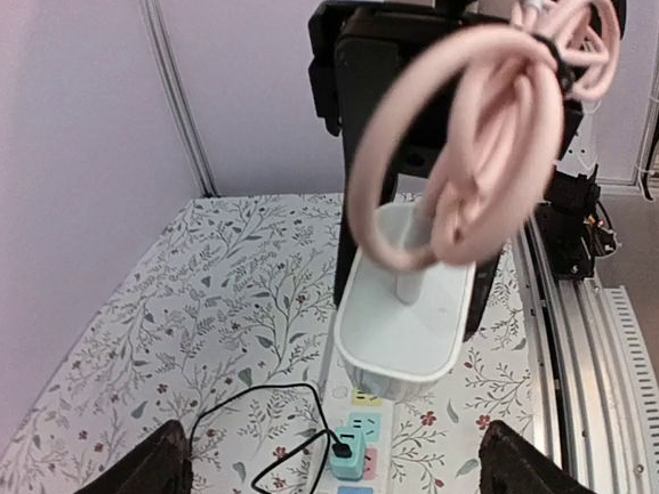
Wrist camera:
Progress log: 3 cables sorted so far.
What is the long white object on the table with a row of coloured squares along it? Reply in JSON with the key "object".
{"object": "power strip"}
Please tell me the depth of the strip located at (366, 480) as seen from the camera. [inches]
12.8 inches.
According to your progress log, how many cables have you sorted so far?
3 cables
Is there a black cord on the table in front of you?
Yes, there is a black cord on the table.
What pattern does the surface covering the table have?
It has a botanical pattern of leafy sprigs and small flowers on a pale background.
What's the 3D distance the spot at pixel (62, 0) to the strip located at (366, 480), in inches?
That's roughly 32.9 inches.
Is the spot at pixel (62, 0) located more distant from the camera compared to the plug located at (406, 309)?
Yes
